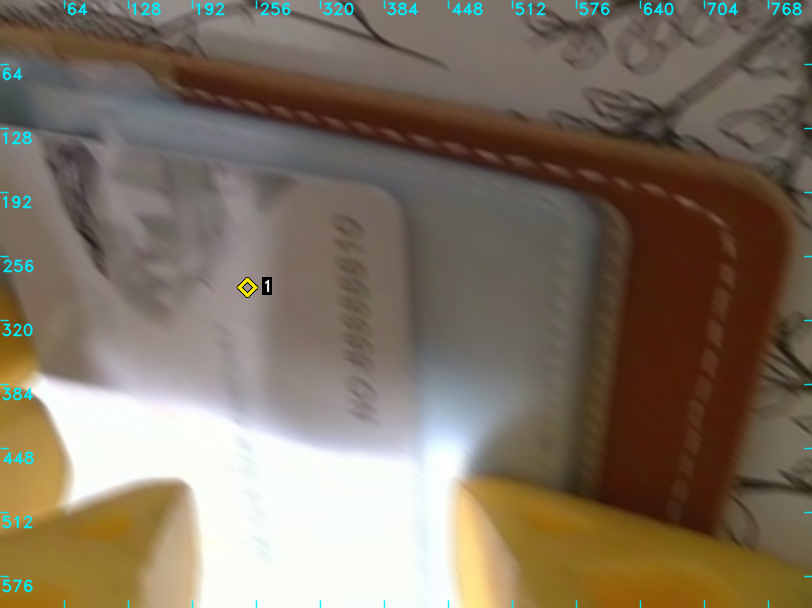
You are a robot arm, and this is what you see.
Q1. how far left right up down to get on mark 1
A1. left by 0.9 centimetres, up by 2.3 centimetres

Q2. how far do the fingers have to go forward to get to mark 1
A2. ~0.9 centimetres

